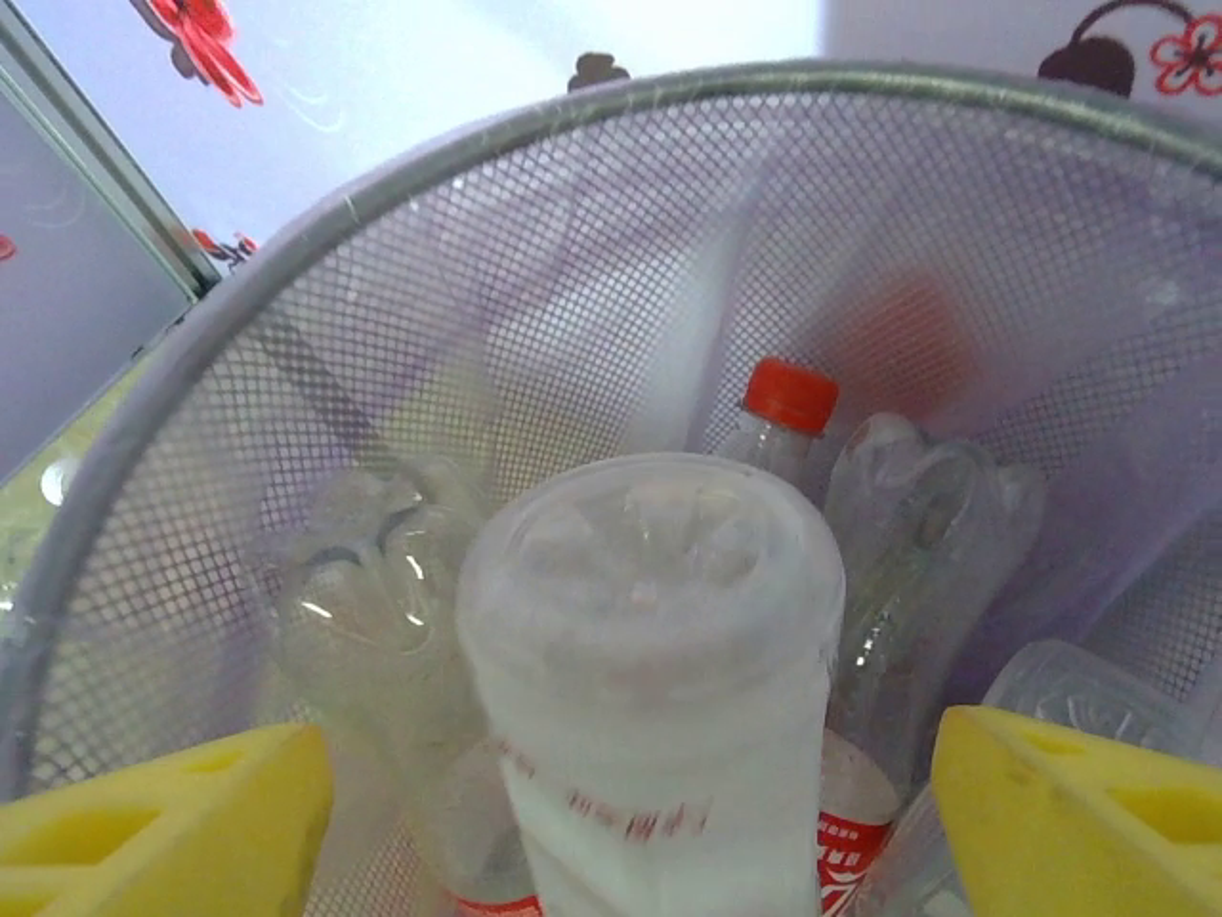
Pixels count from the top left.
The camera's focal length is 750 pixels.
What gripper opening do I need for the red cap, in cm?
2.1

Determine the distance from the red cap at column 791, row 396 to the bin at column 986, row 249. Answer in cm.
7.6

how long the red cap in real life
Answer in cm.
3.0

